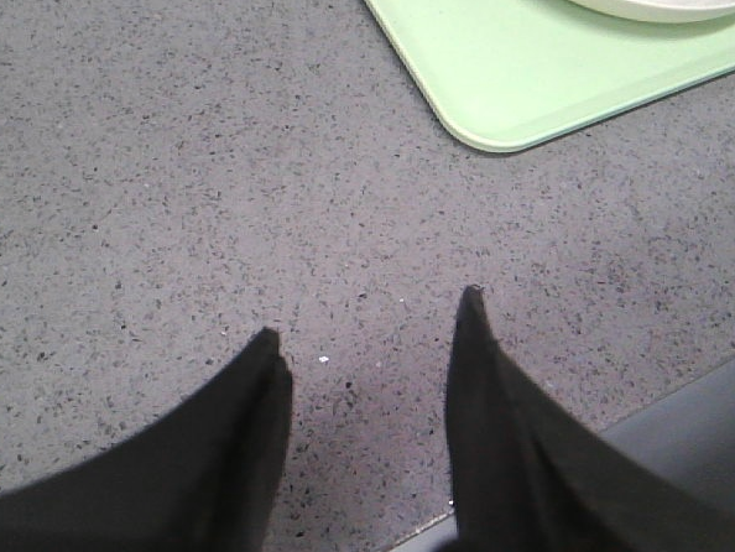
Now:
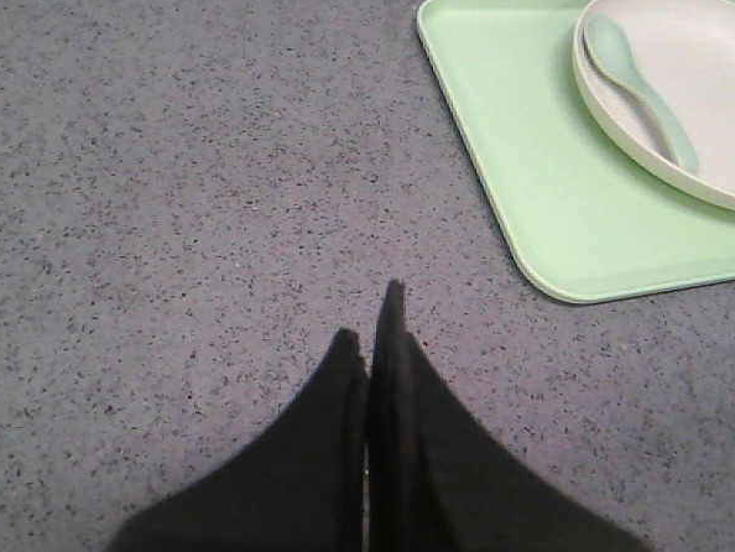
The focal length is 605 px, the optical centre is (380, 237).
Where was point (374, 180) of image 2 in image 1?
[278, 67]
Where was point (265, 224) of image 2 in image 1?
[168, 137]
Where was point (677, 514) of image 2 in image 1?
[635, 333]
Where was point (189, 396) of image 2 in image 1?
[123, 326]
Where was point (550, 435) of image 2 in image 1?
[500, 285]
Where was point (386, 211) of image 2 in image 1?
[297, 97]
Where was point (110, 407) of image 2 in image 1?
[42, 354]
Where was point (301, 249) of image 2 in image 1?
[212, 155]
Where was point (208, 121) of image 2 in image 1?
[83, 39]
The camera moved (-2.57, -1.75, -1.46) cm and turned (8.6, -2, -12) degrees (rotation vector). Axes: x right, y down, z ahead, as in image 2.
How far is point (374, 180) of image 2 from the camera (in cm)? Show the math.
In image 1: (278, 67)
Lens distortion: small
Corrected for the turn = (278, 67) rotated by (-8.6, 2, 12) degrees = (329, 147)
Shift in x = 329 - 374 = -45 px
Pixels from centre = 329 - 380 = -51 px
Depth = (focal length * move right - pixels from centre * move ahead) / shift = (605 * (-2.57) - (-51) * (-1.46)) / (-45) = (-1554.85 - 74.46) / (-45) = -1629.31 / (-45) = 36.2 cm
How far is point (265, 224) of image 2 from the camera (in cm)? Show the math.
In image 1: (168, 137)
Lens distortion: small
Corrected for the turn = (168, 137) rotated by (-8.6, 2, 12) degrees = (210, 190)
Shift in x = 210 - 265 = -55 px
Pixels from centre = 210 - 380 = -170 px
Depth = (focal length * move right - pixels from centre * move ahead) / shift = (605 * (-2.57) - (-170) * (-1.46)) / (-55) = (-1554.85 - 248.2) / (-55) = -1803.05 / (-55) = 32.8 cm
